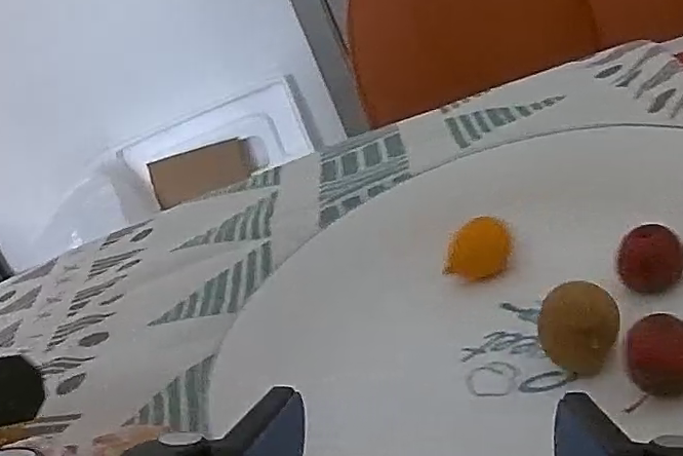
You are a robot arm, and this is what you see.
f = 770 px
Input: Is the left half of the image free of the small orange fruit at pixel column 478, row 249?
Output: Yes
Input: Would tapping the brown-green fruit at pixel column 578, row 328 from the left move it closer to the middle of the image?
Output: No
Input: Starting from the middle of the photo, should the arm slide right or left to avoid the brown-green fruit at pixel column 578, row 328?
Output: Left
